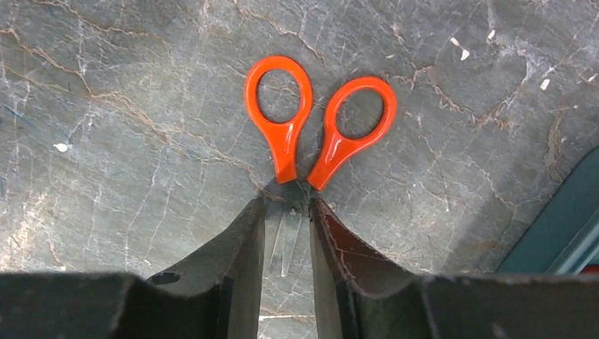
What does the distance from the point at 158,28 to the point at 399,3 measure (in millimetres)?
81

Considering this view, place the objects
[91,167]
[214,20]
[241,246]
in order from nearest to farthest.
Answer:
[241,246] < [214,20] < [91,167]

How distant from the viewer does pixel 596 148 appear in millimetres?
143

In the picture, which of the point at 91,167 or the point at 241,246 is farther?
the point at 91,167

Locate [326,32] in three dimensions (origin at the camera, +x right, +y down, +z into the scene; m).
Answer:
(0.009, -0.046, 0.128)

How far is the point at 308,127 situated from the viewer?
0.462 feet

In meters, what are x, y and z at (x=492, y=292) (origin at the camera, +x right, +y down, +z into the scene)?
(0.017, 0.011, 0.033)

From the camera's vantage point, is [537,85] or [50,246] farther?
[50,246]

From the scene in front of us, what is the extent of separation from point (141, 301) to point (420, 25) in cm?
12.4

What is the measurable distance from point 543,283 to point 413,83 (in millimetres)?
110

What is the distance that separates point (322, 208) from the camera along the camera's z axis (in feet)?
0.423

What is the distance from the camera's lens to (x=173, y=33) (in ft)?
0.419

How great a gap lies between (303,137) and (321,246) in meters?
0.055

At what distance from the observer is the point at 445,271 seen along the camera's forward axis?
0.165 metres

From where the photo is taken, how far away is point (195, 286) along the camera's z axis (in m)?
0.067

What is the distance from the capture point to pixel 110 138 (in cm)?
14.2

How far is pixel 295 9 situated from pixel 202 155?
6.3cm

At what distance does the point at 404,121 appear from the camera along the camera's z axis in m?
0.140

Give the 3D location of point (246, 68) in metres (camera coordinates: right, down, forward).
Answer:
(-0.019, -0.036, 0.133)

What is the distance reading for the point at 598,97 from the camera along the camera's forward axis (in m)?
0.137

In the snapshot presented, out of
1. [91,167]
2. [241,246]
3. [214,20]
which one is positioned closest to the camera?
[241,246]

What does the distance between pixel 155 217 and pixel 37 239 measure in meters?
0.054

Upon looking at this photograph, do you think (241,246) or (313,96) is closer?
(241,246)
